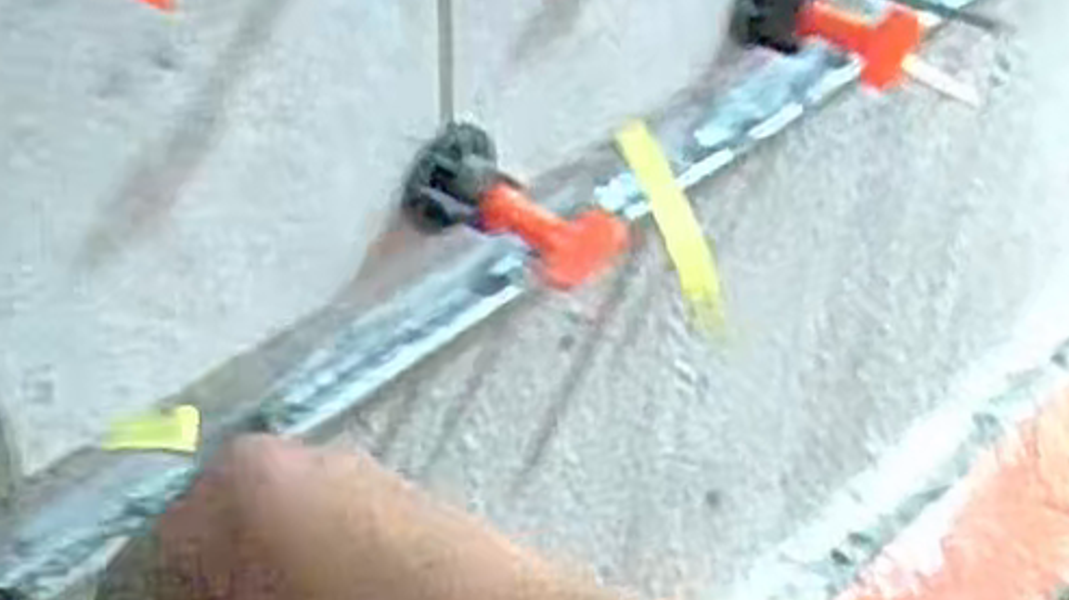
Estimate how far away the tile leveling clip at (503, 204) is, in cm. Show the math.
Edges: (417, 154), (602, 272)
Real span: about 6.1 cm
Span in pixels = sqrt((602 - 417)^2 + (272 - 154)^2) = 219 px
Focal length: about 1600 px
Distance from the camera = focal length * real span / span in pixels = 1600 * 6.1 / 219 = 44.6 cm
